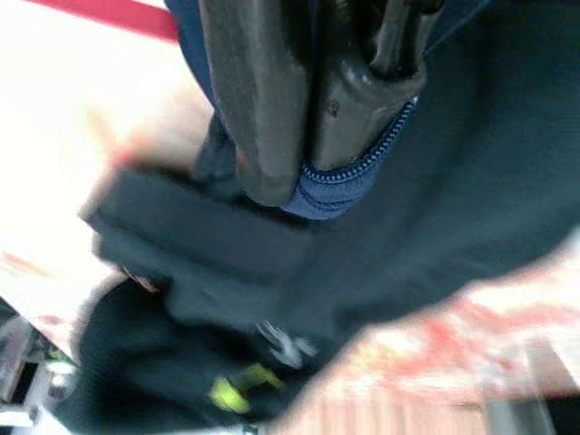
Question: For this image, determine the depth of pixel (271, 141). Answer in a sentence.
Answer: Measured from the camera, pixel (271, 141) is 2.5 in away.

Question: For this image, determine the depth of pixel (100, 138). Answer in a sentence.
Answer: Measured from the camera, pixel (100, 138) is 8.6 in away.

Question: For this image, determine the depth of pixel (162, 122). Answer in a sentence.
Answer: Measured from the camera, pixel (162, 122) is 8.1 in away.

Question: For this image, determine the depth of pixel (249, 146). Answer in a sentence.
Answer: Measured from the camera, pixel (249, 146) is 2.6 in away.

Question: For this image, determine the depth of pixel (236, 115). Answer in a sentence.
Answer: Measured from the camera, pixel (236, 115) is 2.4 in away.

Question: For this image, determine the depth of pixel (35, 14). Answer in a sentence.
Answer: Measured from the camera, pixel (35, 14) is 6.6 in away.

